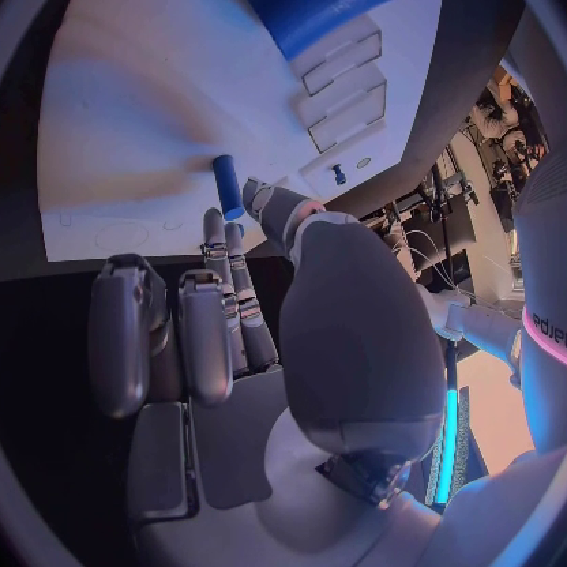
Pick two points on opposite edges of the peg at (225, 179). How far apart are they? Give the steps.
Real size ≈ 4.3 cm
Opposite edges: (220, 155), (235, 219)
Size in the image = sqrt((235 - 220)^2 + (219 - 155)^2) = 66 px
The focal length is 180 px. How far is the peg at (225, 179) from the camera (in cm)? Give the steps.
Depth = focal length * real size / size in the image = 180 * 4.3 / 66 = 11.7 cm
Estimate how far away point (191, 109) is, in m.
0.090
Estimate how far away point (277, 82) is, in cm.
9.8
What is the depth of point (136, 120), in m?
0.075
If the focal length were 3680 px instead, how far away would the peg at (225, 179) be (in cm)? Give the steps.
Depth = focal length * real size / size in the image = 3680 * 4.3 / 66 = 239.8 cm
